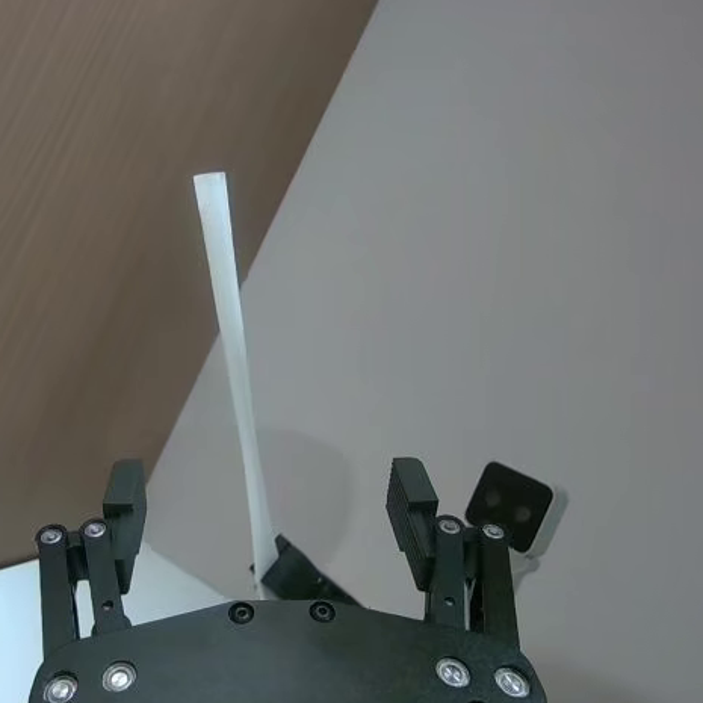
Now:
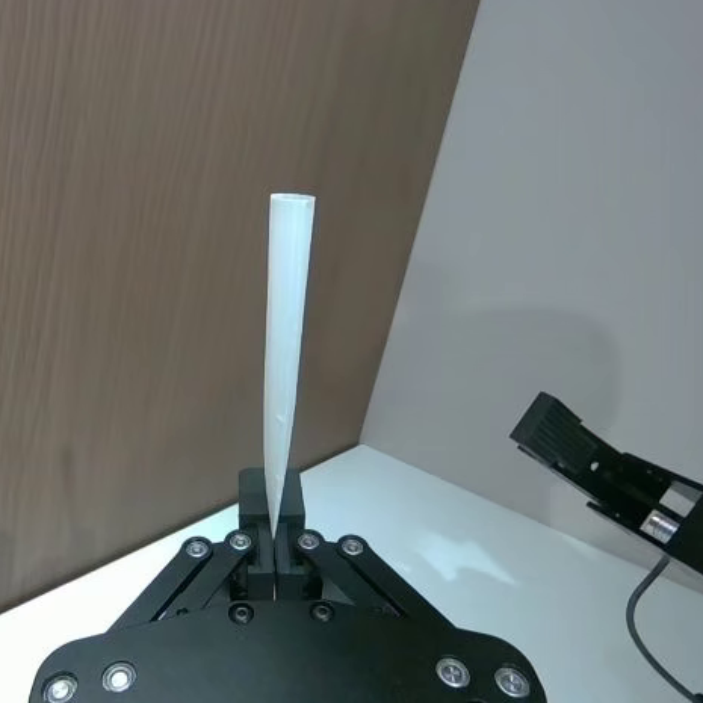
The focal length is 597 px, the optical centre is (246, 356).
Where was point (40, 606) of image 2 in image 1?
out of view
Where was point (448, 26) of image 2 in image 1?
[263, 187]
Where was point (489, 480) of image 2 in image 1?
[235, 581]
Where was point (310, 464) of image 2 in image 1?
hidden
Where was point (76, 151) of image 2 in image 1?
out of view
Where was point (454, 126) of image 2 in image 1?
[257, 266]
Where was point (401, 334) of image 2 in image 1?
[181, 435]
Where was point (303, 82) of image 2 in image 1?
[128, 200]
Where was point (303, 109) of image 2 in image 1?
[124, 222]
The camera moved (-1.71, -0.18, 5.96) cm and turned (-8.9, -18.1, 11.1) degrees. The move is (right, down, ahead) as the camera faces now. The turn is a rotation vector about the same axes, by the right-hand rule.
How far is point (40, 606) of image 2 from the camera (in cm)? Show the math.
In image 1: out of view, so can't triangulate
Depth by eye ~ 42.5 cm
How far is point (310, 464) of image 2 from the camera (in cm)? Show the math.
In image 1: hidden, so can't triangulate
Depth by eye ~ 76.3 cm
